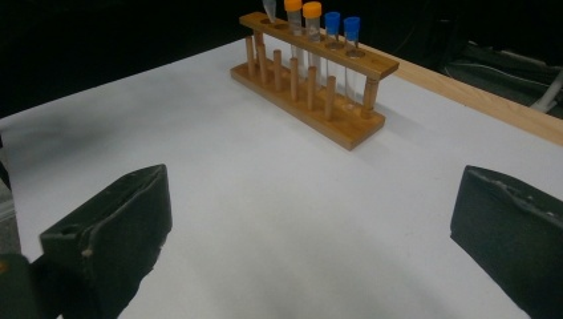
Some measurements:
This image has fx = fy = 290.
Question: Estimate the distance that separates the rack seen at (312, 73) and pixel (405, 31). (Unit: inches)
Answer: Approximately 52.5in.

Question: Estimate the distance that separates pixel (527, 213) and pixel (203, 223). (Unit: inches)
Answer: Approximately 9.6in.

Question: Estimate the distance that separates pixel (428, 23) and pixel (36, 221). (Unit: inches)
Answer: Approximately 62.9in.

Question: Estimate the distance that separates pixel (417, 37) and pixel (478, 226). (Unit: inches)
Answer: Approximately 63.1in.

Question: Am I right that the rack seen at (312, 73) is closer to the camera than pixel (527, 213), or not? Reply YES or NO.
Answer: NO

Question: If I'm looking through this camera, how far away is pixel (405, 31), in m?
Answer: I'd say 1.406m.

